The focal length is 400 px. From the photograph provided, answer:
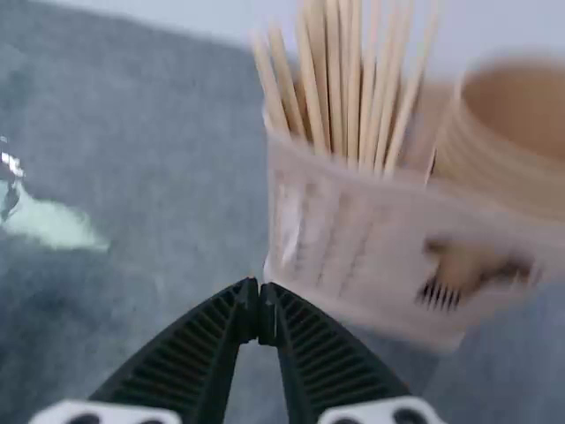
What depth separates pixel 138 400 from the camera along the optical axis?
0.078 m

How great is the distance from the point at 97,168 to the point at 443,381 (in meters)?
0.308

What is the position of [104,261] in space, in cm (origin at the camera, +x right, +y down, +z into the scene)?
(-13.5, 3.5, 28.9)

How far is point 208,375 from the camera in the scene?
0.085 meters

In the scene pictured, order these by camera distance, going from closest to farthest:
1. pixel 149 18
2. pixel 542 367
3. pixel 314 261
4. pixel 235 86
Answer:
pixel 314 261 → pixel 542 367 → pixel 235 86 → pixel 149 18

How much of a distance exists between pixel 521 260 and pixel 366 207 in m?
0.068

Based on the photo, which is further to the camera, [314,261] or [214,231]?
[214,231]

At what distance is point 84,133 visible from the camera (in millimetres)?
353

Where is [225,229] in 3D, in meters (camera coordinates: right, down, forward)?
(-0.052, 0.013, 0.311)

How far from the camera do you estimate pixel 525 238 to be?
0.513ft

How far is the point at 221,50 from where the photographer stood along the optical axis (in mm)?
440

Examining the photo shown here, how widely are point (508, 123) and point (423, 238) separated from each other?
2.62 inches

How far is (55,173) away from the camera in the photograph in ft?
1.073

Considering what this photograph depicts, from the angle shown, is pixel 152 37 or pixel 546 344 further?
pixel 152 37

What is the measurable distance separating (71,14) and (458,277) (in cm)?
49.4

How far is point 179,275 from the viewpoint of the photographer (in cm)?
28.7

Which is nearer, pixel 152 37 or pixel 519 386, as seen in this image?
pixel 519 386

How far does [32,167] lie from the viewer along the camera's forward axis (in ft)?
1.077

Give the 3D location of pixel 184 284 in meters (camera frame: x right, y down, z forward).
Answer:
(-0.076, 0.051, 0.283)

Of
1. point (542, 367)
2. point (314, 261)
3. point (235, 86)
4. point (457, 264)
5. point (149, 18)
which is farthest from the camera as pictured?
point (149, 18)

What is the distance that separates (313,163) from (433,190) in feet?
0.156

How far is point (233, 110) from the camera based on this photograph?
386 millimetres

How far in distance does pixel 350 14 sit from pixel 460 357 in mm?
224
